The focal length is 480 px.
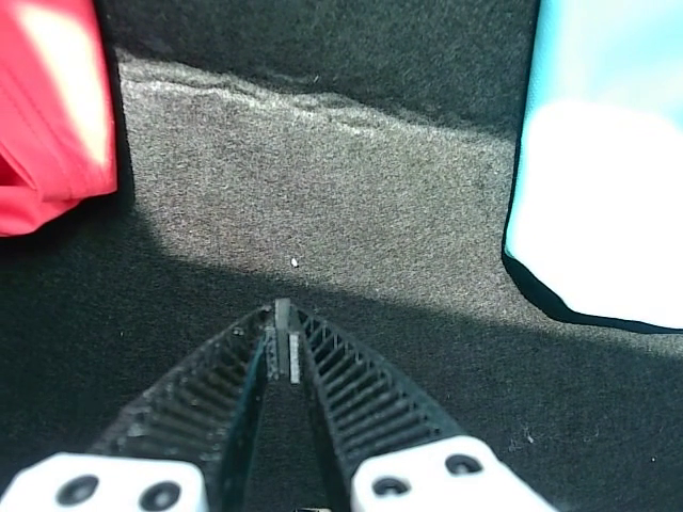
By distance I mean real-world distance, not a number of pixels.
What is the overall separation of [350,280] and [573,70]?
119 mm

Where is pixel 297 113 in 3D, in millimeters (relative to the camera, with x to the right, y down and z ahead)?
(-13, -53, 190)

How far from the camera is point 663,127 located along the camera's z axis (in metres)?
0.194

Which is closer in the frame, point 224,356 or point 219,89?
point 224,356

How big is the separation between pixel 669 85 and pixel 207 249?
7.69 inches

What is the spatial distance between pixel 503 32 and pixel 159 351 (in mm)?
193

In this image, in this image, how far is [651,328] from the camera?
0.218m

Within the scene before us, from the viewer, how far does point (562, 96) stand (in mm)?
188

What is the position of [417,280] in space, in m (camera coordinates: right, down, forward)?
(0.038, 0.014, 0.209)

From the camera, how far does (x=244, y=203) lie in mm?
199

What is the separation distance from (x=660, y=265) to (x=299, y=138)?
16.2 centimetres

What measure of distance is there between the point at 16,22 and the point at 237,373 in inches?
5.70

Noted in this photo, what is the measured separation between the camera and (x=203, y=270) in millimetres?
206

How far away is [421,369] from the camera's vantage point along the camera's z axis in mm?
221

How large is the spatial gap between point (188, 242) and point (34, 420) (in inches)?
4.49

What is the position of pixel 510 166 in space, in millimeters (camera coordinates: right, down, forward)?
(73, -33, 198)

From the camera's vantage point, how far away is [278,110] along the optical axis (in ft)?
0.622

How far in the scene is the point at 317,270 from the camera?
20.7 centimetres

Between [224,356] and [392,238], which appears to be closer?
[224,356]

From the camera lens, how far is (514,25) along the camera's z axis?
0.602 feet

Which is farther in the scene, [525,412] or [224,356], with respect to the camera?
[525,412]
